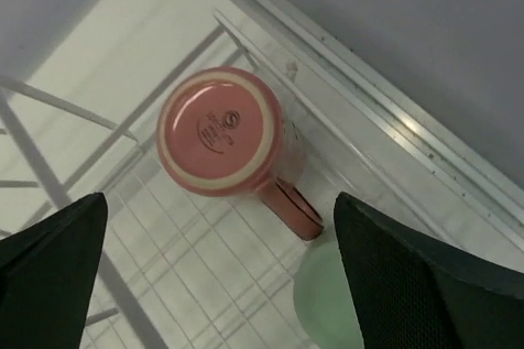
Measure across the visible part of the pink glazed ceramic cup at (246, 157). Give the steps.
Real size ~ 6.7 cm
Edges: (231, 194), (274, 95)
Size in the image = sqrt((274 - 231)**2 + (194 - 95)**2) = 108 px
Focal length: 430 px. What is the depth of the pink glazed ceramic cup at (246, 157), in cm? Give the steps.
Distance = focal length * real size / size in the image = 430 * 6.7 / 108 = 26.7 cm
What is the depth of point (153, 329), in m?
0.19
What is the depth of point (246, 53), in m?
0.45
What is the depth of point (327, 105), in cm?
42.0
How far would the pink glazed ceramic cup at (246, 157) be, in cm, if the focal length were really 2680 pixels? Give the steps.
Distance = focal length * real size / size in the image = 2680 * 6.7 / 108 = 166.3 cm
